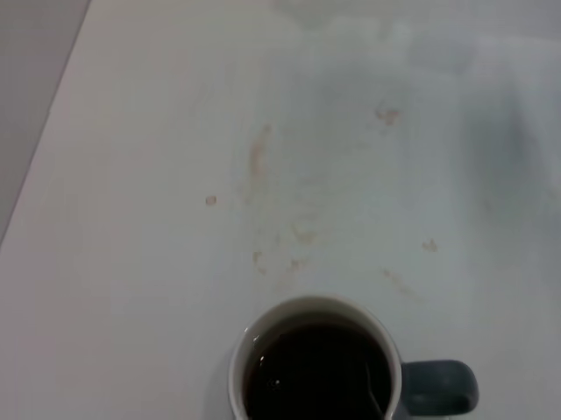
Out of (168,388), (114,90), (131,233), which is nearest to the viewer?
(168,388)

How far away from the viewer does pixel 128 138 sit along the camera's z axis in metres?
0.460

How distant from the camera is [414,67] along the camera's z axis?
451mm

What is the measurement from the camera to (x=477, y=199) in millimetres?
377

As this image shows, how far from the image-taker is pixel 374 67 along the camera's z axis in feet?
1.502

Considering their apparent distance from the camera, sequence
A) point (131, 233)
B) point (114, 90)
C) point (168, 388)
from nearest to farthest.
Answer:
point (168, 388)
point (131, 233)
point (114, 90)

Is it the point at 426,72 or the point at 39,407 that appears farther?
the point at 426,72

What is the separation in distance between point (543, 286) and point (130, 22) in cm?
44.6

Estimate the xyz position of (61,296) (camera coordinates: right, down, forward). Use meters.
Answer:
(-0.153, 0.061, 0.389)

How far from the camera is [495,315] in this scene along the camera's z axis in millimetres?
332

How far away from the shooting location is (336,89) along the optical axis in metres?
0.452

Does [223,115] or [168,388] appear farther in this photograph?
[223,115]

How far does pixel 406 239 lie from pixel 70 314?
0.241 metres

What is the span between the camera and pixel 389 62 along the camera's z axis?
1.503ft

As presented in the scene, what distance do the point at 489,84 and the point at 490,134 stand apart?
51 millimetres

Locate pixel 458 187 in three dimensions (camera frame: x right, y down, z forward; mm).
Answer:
(132, -18, 384)

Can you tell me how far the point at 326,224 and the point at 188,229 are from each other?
0.103m

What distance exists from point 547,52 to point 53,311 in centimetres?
43.2

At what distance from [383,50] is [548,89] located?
135mm

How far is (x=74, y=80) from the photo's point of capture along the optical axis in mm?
510

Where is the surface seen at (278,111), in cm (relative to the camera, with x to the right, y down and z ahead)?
(0.3, -8.5, 45.0)

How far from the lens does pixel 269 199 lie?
40.4 cm
